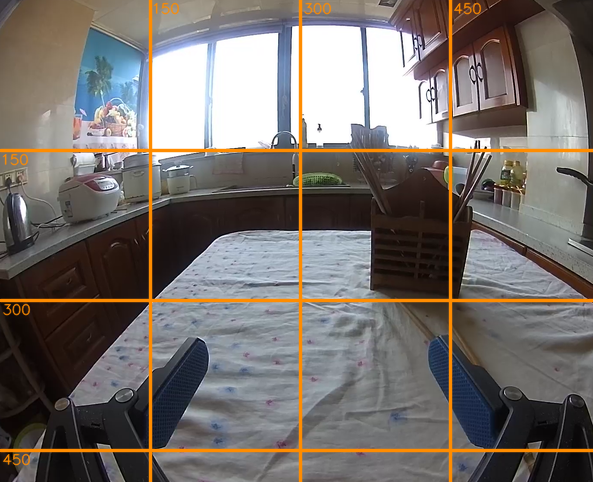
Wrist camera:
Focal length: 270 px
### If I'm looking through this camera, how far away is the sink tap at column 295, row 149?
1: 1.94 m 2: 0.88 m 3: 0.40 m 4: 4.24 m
1

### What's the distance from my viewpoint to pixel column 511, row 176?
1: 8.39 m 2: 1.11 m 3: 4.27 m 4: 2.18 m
2

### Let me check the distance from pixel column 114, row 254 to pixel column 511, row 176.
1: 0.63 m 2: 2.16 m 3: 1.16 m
2

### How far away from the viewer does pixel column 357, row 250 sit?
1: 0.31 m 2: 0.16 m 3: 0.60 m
3

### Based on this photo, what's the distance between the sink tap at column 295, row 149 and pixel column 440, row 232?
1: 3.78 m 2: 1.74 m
2

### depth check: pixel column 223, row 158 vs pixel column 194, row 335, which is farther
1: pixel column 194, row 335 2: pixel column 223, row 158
2

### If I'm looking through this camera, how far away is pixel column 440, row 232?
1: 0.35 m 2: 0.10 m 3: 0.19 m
1

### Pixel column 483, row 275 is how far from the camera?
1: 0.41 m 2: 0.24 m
1

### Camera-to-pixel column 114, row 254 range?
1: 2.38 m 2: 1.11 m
2

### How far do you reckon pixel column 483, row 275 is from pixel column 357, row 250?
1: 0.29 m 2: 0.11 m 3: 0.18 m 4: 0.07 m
1

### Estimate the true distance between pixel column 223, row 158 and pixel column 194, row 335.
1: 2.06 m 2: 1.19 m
1

